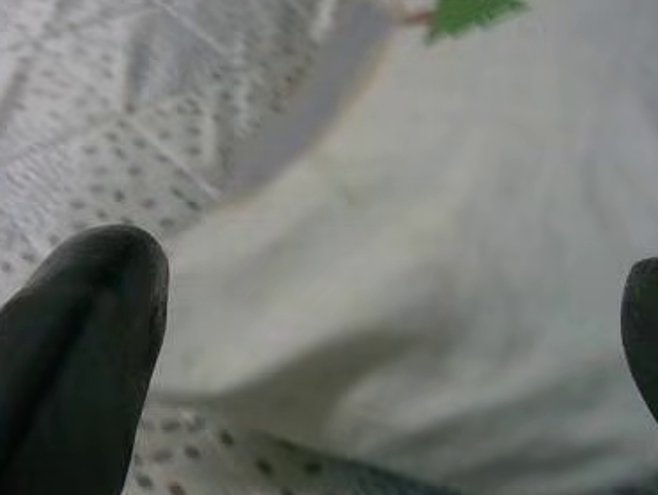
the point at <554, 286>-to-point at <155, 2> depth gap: 29.1cm
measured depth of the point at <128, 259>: 8.9cm
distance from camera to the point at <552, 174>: 26.2cm
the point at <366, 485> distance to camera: 32.2cm
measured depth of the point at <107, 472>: 8.2cm
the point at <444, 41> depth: 31.8cm
